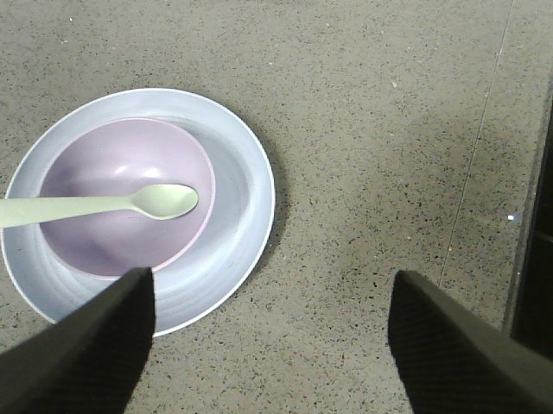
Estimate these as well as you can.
the surface at (57,59) depth from viewpoint: 460 mm
the surface at (442,161) depth from viewpoint: 403 mm
the surface at (352,345) depth from viewpoint: 335 mm
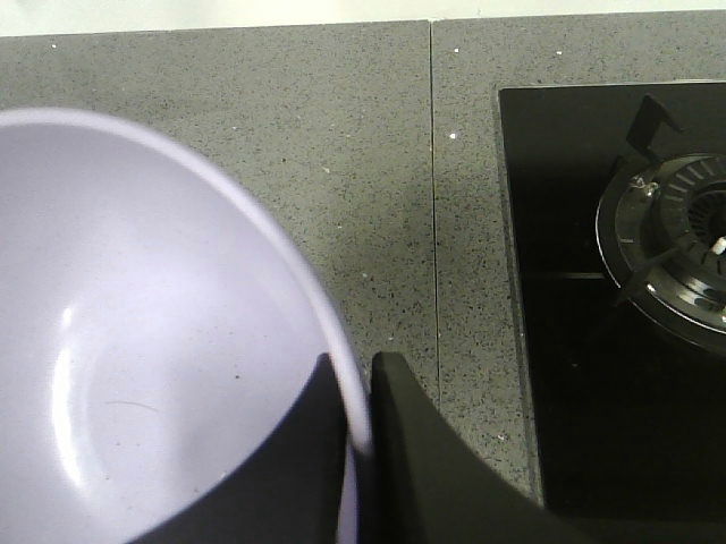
the surface at (568,57) depth from viewpoint: 531 mm
the surface at (474,61) depth from viewpoint: 540 mm
the surface at (428,435) depth from viewpoint: 84 mm
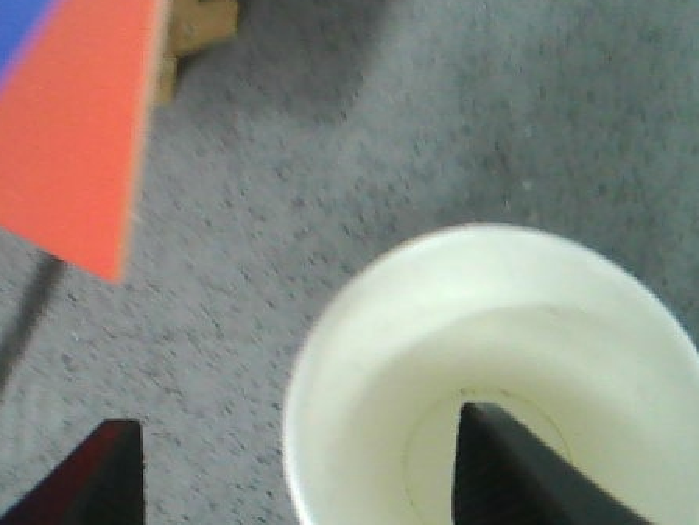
the surface at (677,312) depth from viewpoint: 296 mm
the surface at (671,491) depth from viewpoint: 170 mm
the surface at (385,387) depth from viewpoint: 199 mm
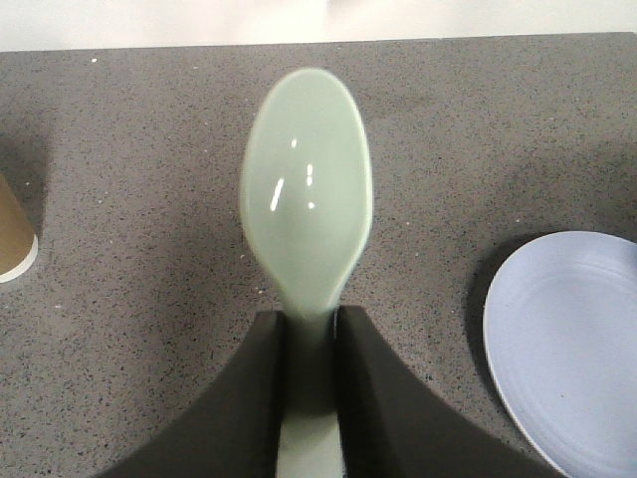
the surface at (410,349) depth from viewpoint: 413 mm
the surface at (546,383) depth from viewpoint: 398 mm
the surface at (416,135) depth from viewpoint: 536 mm
